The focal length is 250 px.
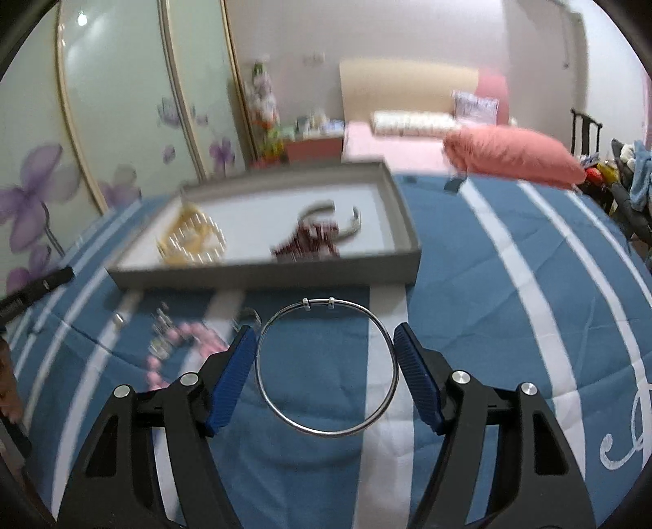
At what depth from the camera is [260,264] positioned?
0.182m

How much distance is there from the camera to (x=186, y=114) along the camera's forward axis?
3.790ft

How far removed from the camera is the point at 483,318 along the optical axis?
157 mm

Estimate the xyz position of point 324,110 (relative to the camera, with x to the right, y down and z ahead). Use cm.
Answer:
(-1.9, -129.3, 184.4)

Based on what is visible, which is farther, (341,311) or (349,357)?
(341,311)

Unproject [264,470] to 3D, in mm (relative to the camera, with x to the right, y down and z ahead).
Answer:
(-34, 114, 101)

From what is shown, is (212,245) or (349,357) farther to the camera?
(212,245)

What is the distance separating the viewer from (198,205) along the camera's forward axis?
356 millimetres

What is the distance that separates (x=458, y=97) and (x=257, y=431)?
2.224 meters

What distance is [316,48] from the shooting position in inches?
57.82

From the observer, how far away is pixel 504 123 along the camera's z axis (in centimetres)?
150.4

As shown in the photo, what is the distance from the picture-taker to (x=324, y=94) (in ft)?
5.723

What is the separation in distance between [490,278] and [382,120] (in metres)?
1.720

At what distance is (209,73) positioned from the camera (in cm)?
127.8

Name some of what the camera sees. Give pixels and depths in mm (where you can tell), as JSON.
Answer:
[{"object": "thin silver bangle", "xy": [326, 432]}, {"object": "box", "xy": [265, 273], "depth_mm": 189}]

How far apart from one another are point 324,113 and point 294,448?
2.224 meters

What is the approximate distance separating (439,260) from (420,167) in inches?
42.02

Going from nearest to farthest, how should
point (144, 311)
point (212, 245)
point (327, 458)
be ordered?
point (327, 458) < point (144, 311) < point (212, 245)
